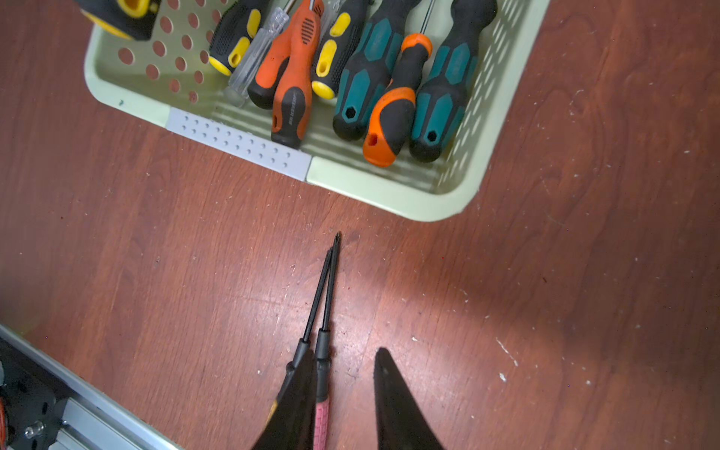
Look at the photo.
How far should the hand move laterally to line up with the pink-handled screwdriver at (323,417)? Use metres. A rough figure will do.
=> left 0.02
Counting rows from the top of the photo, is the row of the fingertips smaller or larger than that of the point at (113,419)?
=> smaller
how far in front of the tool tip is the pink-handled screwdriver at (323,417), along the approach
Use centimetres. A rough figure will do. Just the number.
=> 3
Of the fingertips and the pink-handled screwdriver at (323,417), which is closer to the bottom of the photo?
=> the pink-handled screwdriver at (323,417)
